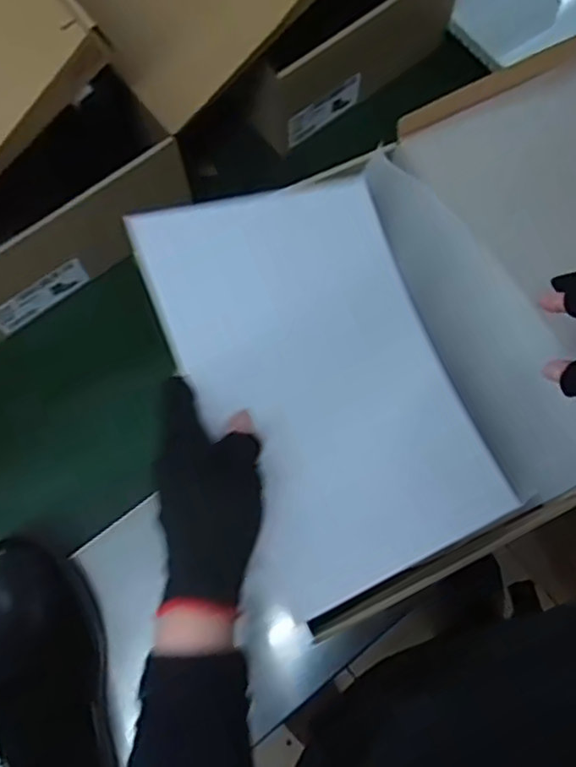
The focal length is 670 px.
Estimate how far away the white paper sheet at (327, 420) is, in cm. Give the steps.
Opposite edges: (203, 203), (389, 579)
Real span ≈ 33.5 cm
Span in the image = √((389 − 203)² + (579 − 203)²) = 419 px
Distance from the camera = focal length × real span ÷ span in the image = 670 × 33.5 ÷ 419 = 53.6 cm
